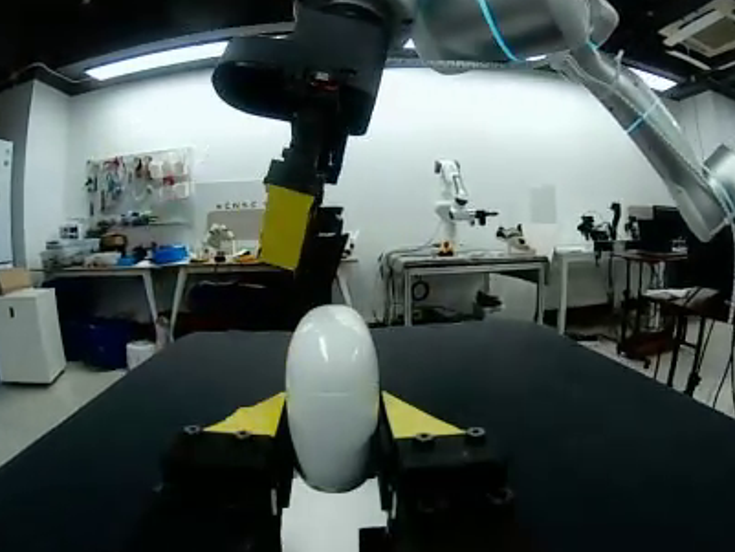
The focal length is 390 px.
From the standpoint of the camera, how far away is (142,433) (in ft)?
1.040

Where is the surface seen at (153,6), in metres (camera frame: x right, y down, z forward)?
(-1.866, -2.368, 2.404)

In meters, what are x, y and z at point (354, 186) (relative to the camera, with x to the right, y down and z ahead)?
(-0.101, -0.730, 3.094)

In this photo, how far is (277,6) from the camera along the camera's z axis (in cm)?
260.6

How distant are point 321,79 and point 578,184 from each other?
371.8 cm

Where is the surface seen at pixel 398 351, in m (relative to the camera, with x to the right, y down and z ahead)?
(0.050, 0.120, 0.611)

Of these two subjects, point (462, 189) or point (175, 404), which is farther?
point (462, 189)

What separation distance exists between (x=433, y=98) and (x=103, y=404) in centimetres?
334.4

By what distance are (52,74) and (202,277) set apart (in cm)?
259.4

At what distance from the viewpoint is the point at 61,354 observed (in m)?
2.089

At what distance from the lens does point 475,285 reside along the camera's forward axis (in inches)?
128.90

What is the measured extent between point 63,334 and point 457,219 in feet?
10.347

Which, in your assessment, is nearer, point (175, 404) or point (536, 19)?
point (536, 19)

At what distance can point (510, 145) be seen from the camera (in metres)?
3.163

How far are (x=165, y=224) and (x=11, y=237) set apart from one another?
60.48 inches

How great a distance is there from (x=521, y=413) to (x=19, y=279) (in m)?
2.969

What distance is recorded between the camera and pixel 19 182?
227.4 centimetres

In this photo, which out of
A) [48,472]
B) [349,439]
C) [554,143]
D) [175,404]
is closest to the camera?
[349,439]

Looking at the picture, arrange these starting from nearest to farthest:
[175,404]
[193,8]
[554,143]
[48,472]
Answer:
[48,472], [175,404], [193,8], [554,143]

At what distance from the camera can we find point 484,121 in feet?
10.291

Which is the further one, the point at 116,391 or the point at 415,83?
the point at 415,83

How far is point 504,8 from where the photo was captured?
0.811ft

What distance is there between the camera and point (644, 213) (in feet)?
10.327
